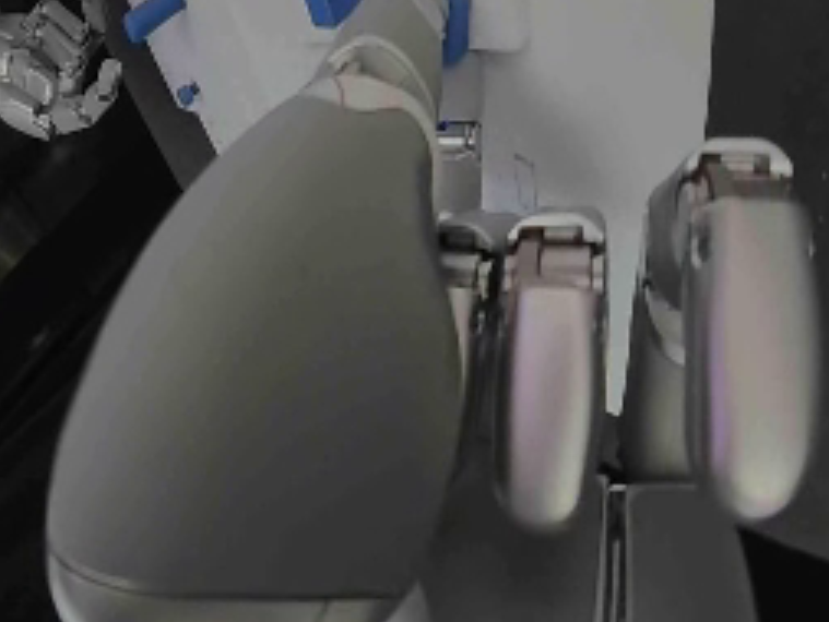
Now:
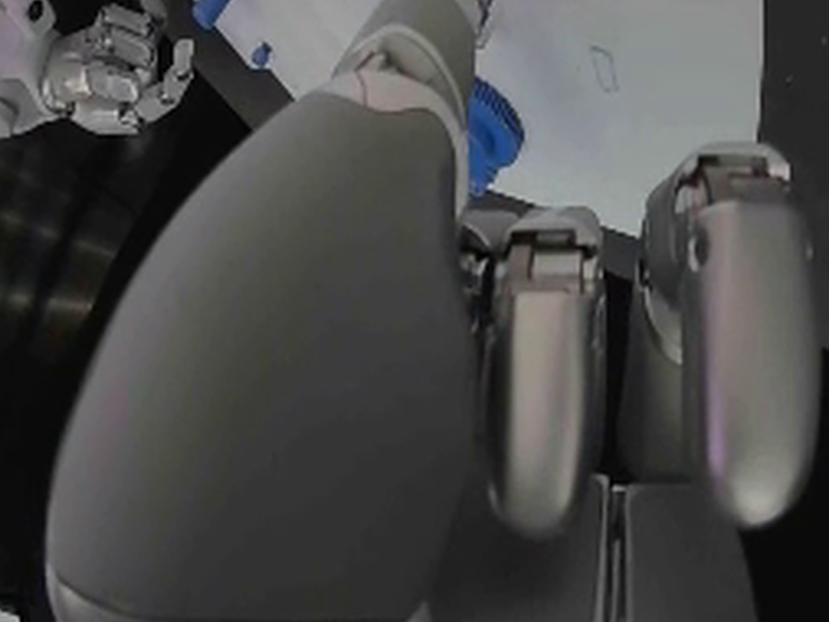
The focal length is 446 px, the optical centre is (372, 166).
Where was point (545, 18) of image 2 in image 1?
[469, 110]
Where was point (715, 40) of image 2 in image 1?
[647, 163]
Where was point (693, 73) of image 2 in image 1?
[619, 197]
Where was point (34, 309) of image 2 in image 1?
out of view
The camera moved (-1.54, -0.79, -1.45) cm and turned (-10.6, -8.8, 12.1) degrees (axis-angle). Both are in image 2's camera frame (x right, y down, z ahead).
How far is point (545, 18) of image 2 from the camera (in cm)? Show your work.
Match in image 1: (469, 110)
Lens distortion: too large to triangulate
Depth by eye ≈ 16.0 cm
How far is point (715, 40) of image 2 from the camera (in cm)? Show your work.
Match in image 1: (647, 163)
Lens distortion: too large to triangulate
Depth by eye ≈ 11.8 cm
